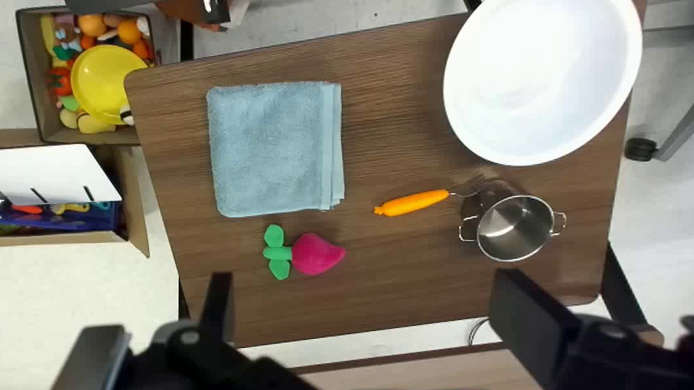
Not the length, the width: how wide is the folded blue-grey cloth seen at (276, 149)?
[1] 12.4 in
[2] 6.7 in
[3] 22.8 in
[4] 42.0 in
2

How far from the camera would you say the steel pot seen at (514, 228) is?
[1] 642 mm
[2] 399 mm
1

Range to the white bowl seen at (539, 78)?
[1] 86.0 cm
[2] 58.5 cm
2

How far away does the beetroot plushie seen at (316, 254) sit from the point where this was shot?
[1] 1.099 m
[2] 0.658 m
2

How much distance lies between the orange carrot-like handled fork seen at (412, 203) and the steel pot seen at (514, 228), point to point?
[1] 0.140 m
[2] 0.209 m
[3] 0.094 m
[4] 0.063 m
1

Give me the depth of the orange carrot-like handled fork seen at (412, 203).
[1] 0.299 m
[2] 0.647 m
2

